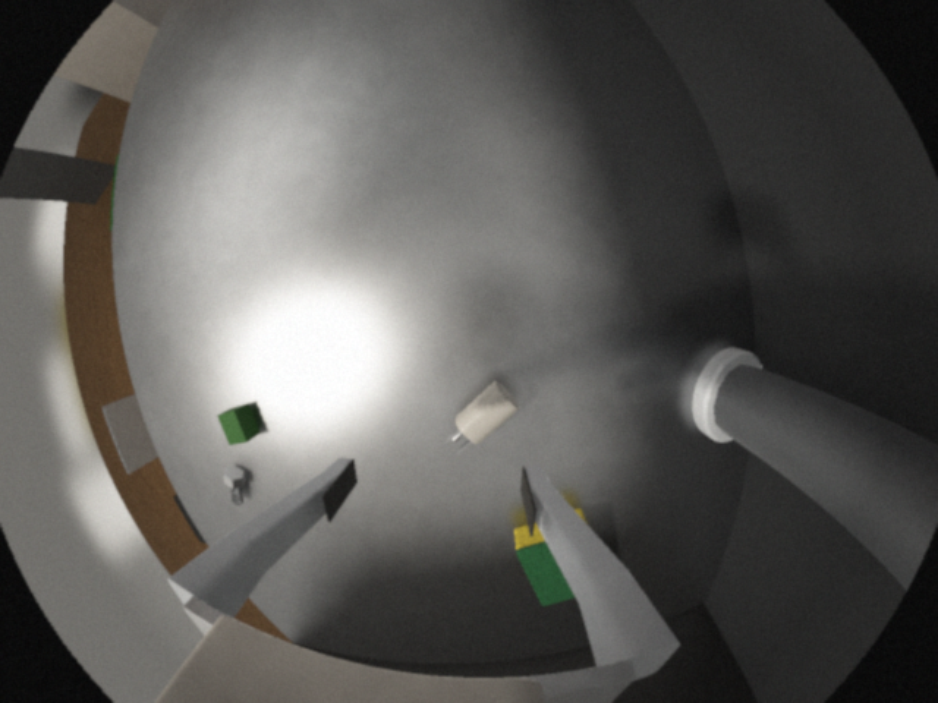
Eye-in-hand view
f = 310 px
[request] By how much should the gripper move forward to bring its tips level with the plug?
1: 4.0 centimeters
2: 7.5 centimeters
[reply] 2
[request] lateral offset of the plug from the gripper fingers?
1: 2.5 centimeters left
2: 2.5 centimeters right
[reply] 2
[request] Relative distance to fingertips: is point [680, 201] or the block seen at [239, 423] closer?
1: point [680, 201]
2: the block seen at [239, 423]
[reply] 2
